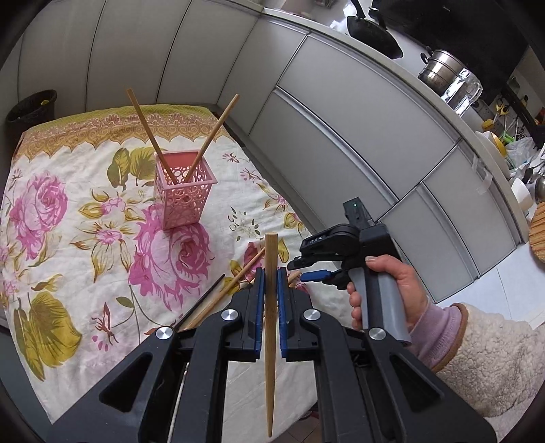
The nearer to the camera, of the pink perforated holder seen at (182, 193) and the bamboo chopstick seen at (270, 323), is the bamboo chopstick.
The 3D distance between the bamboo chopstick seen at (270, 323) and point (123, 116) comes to 22 inches.
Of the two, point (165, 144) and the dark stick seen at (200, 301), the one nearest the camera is the dark stick seen at (200, 301).
